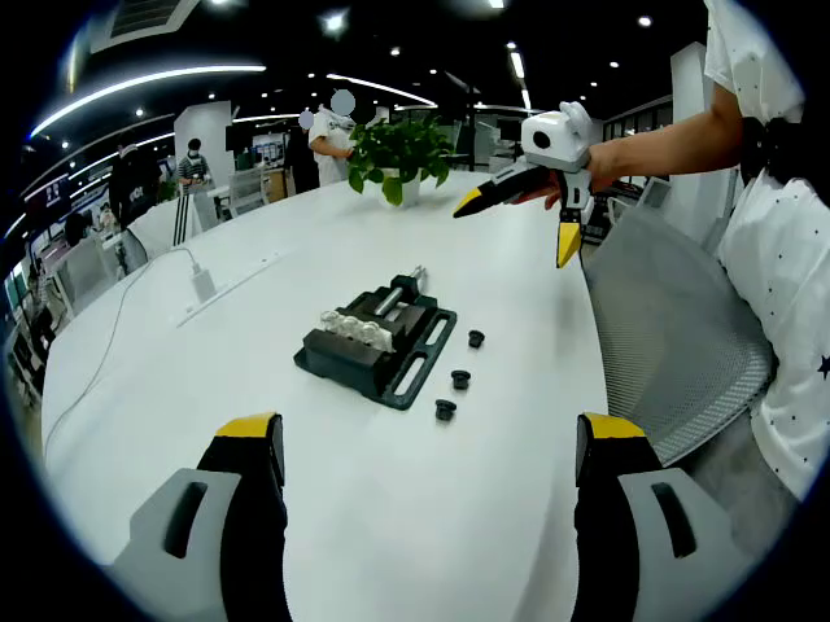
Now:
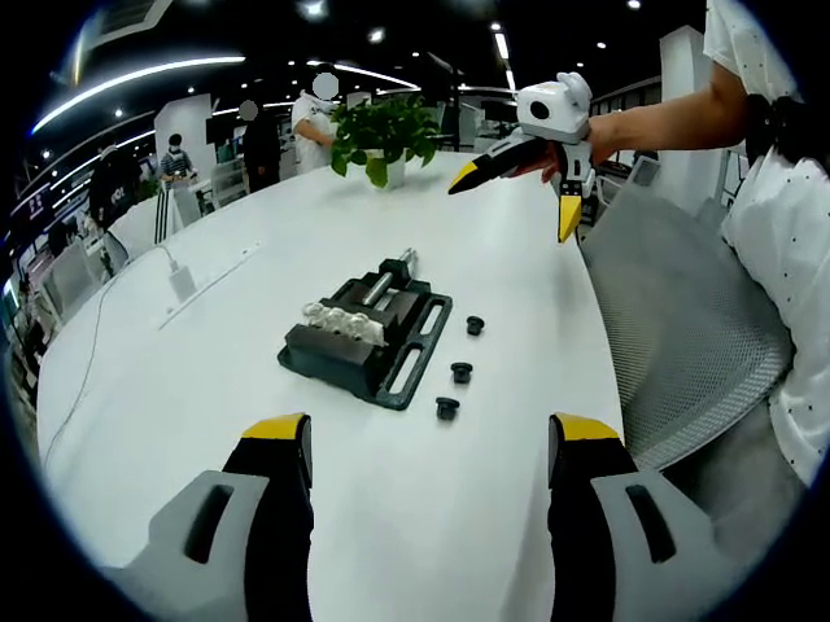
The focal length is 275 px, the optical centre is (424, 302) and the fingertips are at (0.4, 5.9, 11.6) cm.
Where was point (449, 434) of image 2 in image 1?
[447, 433]
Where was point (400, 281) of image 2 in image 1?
[409, 296]
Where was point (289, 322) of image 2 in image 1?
[307, 327]
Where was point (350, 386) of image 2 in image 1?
[359, 387]
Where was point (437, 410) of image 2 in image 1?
[436, 411]
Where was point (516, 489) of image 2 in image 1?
[516, 489]
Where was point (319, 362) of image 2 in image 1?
[332, 363]
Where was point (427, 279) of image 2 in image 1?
[434, 295]
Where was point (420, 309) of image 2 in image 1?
[427, 321]
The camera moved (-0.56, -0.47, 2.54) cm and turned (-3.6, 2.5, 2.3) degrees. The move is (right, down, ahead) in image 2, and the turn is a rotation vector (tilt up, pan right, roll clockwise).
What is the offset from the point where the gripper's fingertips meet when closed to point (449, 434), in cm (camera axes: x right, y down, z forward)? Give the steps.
In image 1: (447, 433)
Lens distortion: small
Corrected for the turn = (447, 433) rotated by (3.6, -2.5, -2.3) degrees = (439, 411)
Disparity in y = 411 - 434 = -23 px
Pixels from centre = 411 - 302 = 109 px
Depth = (focal length · move down - pixels from centre · move ahead) / disparity = (275 · (-0.47) - 109 · 2.54) / (-23) = (-129.25 - 276.86) / (-23) = -406.11 / (-23) = 17.7 cm
Right of the camera ≈ 1.8 cm
Down from the camera ≈ 9.3 cm
From the fingertips = (right, down, depth) - fingertips = (1.8, 9.3, 17.7) - (0.4, 5.9, 11.6) = (1.4, 3.4, 6.1) cm
Would the fingertips close on that exact spot? no
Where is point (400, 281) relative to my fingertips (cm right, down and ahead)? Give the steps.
In image 1: (409, 296)
Lens distortion: small
Corrected for the turn = (409, 296) rotated by (3.6, -2.5, -2.3) degrees = (396, 279)
Disparity in x = 396 - 400 = -4 px, too small to triangulate
Estimated depth ≈ 29.9 cm
Right of the camera = (x - centre x) · depth / focal length = (400 - 424) · 29.9 / 275 = -2.6 cm
Down from the camera = (y - centre y) · depth / focal length = (281 - 302) · 29.9 / 275 = -2.3 cm
From the fingertips = (right, down, depth) - fingertips = (-2.6, -2.3, 29.9) - (0.4, 5.9, 11.6) = (-3.0, -8.2, 18.3) cm
Would the fingertips close on that exact spot? no
